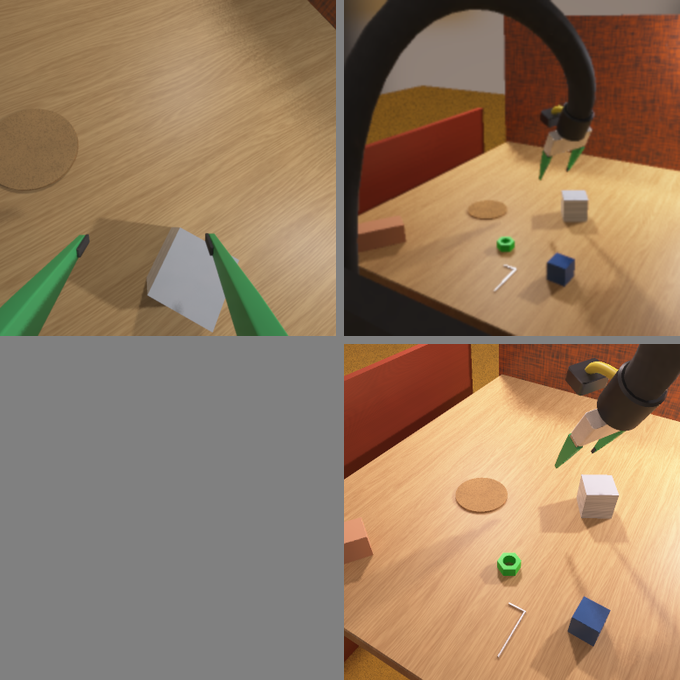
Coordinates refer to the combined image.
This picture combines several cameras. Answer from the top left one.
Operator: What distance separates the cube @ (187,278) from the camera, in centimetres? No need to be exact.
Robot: 16 centimetres
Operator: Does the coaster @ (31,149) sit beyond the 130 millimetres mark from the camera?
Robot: yes
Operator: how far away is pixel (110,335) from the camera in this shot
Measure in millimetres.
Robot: 187 millimetres
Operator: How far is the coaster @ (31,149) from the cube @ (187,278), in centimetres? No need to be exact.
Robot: 21 centimetres
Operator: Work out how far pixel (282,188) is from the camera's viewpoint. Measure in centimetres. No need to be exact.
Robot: 25 centimetres
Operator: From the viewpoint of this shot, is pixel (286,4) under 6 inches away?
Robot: no
